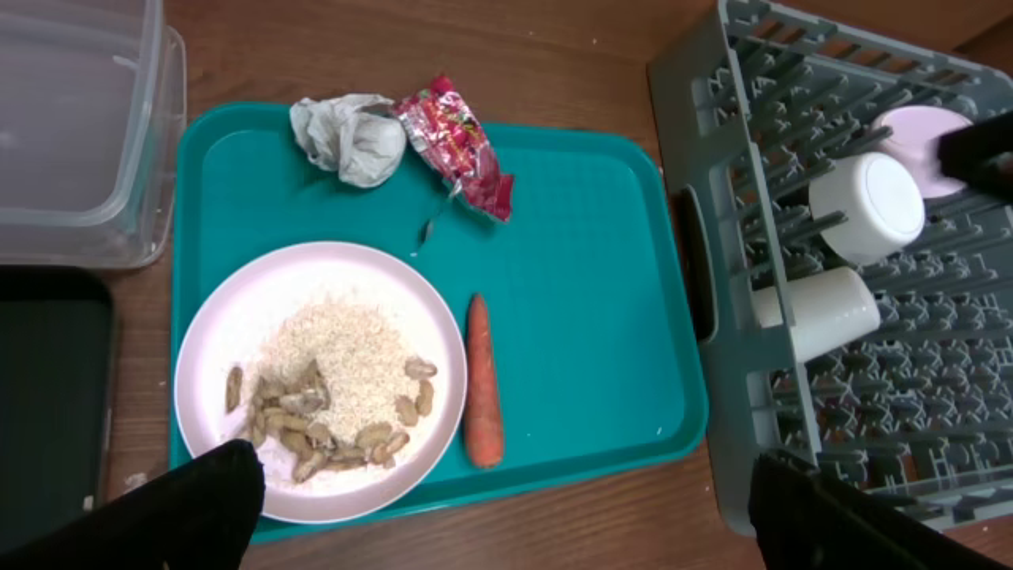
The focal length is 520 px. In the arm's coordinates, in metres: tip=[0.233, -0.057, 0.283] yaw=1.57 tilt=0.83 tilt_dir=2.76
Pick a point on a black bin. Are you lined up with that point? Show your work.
Black bin: at (46, 395)
Where the gripper would land, going straight down: (350, 449)
Error right in the picture ≈ -0.177 m
Error up in the picture ≈ 0.030 m
Picture right, in the arm's axes = (cos(yaw), sin(yaw)) = (cos(1.57), sin(1.57)) = (0.001, 1.000)
Picture up, in the arm's axes = (-sin(yaw), cos(yaw)) = (-1.000, 0.001)
Move = error right · picture right + error up · picture up = -0.177 · (0.001, 1.000) + 0.030 · (-1.000, 0.001) = (-0.030, -0.177) m
Target = tip + move = (0.233, -0.057) + (-0.030, -0.177) = (0.203, -0.234) m
Distance to move = √((-0.030)² + (-0.177)²) = 0.180 m
Lined up (within 0.02 m)? 0.180 ≥ 0.02, so no
